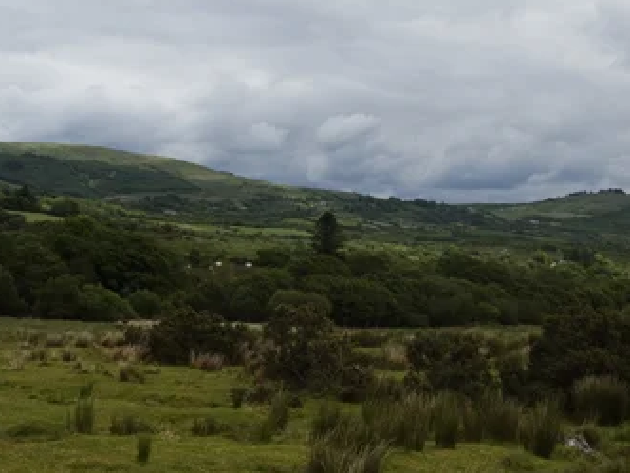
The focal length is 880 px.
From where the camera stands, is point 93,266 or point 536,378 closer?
point 536,378

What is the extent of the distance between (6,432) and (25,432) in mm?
282

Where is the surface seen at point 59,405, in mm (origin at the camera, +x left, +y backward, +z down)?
(4982, -17643, 3310)

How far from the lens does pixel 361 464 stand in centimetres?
1158

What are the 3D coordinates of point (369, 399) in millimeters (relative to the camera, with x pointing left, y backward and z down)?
(-1109, -18007, 3332)

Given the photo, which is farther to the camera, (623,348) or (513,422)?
(623,348)

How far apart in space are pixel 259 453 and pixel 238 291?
44935mm

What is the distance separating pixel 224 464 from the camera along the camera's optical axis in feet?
41.8

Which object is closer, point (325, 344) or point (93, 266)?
point (325, 344)

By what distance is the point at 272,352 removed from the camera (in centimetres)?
2258

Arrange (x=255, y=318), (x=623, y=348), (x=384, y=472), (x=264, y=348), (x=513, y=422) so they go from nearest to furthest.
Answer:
(x=384, y=472) < (x=513, y=422) < (x=623, y=348) < (x=264, y=348) < (x=255, y=318)

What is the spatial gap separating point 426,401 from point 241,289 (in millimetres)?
42347

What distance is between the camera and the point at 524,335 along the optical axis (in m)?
36.7

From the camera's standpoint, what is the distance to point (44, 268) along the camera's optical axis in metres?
62.9

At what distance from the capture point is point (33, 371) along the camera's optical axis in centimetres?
2276

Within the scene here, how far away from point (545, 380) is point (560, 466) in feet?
20.2

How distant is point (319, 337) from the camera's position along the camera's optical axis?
22.1 m

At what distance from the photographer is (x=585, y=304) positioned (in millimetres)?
22634

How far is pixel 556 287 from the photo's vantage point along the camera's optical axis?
76778 mm

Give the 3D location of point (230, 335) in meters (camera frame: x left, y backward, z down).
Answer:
(2.61, -27.74, 3.08)

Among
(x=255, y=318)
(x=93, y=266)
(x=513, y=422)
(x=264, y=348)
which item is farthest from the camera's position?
(x=93, y=266)

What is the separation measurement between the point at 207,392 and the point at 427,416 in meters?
6.69

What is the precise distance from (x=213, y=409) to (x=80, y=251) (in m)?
53.7
